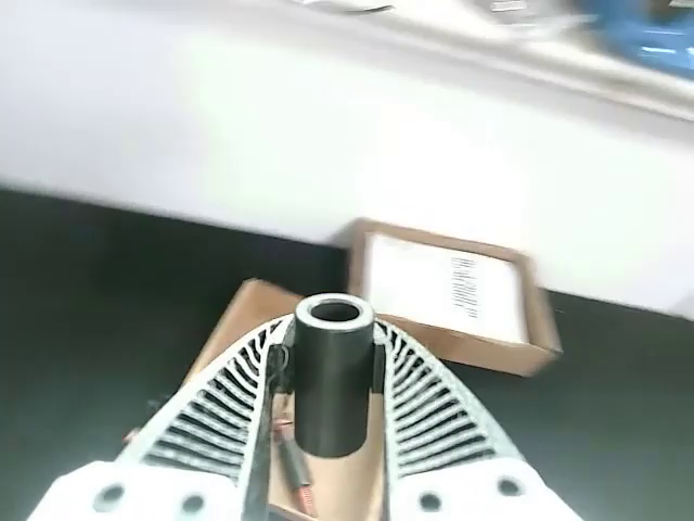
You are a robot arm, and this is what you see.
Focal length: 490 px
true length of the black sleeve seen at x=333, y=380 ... 4.4 cm
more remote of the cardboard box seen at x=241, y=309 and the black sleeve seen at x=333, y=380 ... The cardboard box
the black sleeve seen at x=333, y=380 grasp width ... 2.0 cm
